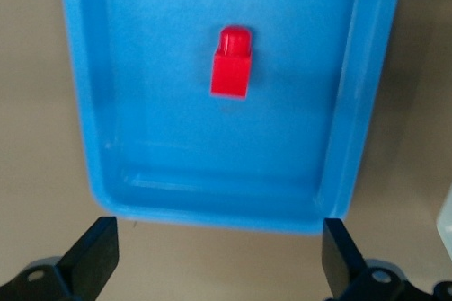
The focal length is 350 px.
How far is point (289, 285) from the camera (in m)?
0.439
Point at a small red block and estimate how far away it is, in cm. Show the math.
Location: (231, 63)
Endpoints: (227, 96), (237, 26)
Size in pixels = sqrt((237 - 227)^2 + (96 - 26)^2) = 71 px
Physical size ≈ 6.2 cm
Depth = focal length * physical size / size in pixels = 350 * 6.2 / 71 = 30.6 cm
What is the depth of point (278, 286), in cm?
44.1
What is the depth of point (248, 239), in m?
0.411
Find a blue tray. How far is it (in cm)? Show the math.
Location: (76, 66)
Endpoints: (72, 61), (383, 61)
Size in pixels = 383 - 72 = 311 px
Physical size ≈ 26.5 cm
Depth = focal length * physical size / size in pixels = 350 * 26.5 / 311 = 29.8 cm
